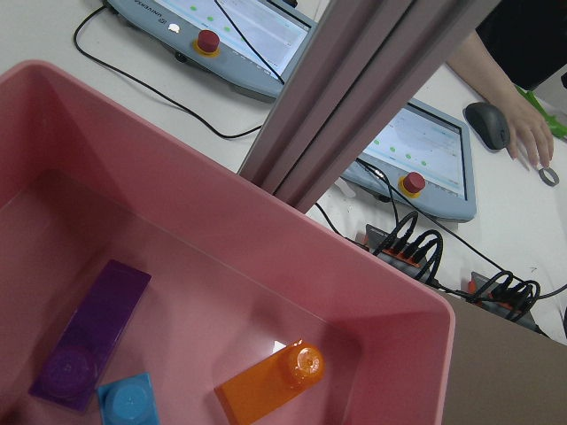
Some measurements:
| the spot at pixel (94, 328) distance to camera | 250 millimeters. |
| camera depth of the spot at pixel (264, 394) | 277 millimeters. |
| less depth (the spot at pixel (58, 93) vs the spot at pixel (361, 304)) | The spot at pixel (58, 93). |
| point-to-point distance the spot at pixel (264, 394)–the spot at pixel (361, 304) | 99 millimeters. |
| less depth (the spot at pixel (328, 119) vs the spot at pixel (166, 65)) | The spot at pixel (328, 119). |
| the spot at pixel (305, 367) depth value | 269 millimeters. |
